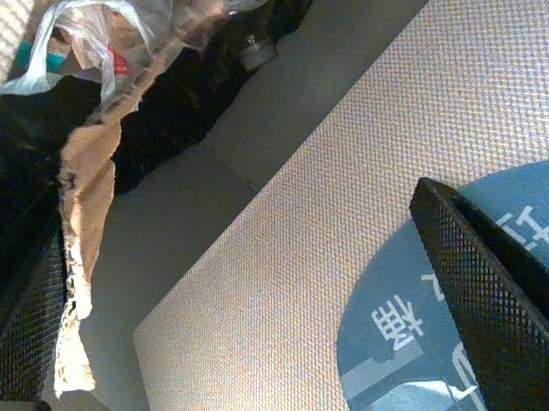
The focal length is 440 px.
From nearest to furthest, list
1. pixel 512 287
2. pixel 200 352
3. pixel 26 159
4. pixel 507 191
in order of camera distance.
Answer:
pixel 512 287
pixel 507 191
pixel 200 352
pixel 26 159

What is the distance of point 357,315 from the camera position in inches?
5.65

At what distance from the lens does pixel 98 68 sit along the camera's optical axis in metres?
0.30

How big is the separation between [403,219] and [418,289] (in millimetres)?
21

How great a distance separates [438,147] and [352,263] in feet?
0.14

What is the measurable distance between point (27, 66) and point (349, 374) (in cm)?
25.1

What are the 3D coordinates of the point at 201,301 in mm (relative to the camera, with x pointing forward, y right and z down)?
(193, -33, 43)

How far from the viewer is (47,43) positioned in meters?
0.25

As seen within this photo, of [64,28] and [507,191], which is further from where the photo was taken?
[64,28]

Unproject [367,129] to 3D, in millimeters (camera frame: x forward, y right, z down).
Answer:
(145, 29, -24)

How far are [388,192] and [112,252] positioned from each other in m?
0.23

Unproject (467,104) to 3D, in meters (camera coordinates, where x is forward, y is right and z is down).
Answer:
(0.127, 0.051, -0.027)

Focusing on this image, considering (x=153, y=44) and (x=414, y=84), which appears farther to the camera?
(x=153, y=44)

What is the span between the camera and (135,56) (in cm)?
31.7

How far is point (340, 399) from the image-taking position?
146 mm

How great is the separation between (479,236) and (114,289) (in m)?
0.24

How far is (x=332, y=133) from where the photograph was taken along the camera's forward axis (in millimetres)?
153

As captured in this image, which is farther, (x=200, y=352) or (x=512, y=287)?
(x=200, y=352)

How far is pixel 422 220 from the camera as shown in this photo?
0.12 m

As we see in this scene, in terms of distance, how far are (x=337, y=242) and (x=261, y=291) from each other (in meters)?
0.04

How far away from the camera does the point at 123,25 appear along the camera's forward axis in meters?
0.29

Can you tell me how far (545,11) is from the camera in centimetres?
11.7

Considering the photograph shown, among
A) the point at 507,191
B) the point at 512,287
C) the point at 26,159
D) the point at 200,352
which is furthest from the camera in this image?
the point at 26,159
